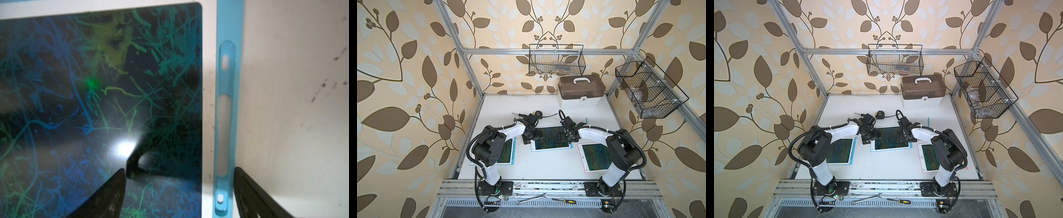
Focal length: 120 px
Measured from the camera, is point x=72, y=38 farther than point x=49, y=169? Reply YES or NO.
NO
What distance separates the smooth blue plastic groove seen at x=226, y=79 from the camera, in centimetres? Leave out the unit.
8.0
How far off is point x=299, y=189 from whoever took this picture, in centimetres? Leave out the unit.
9.3
Find out if point x=170, y=50 is farther than 3 centimetres from the camera
Reply YES or NO.
YES
Find the real distance, not the image one, between point x=233, y=31 and point x=134, y=49. Use centimetres. Leave out the unit.
6.3
Can you tell how far point x=134, y=49 is from the camera, in centimetres? Leave out the unit.
8.0
What's the distance to point x=172, y=136 from the camera position, in centimetres? Leave out the unit.
8.9
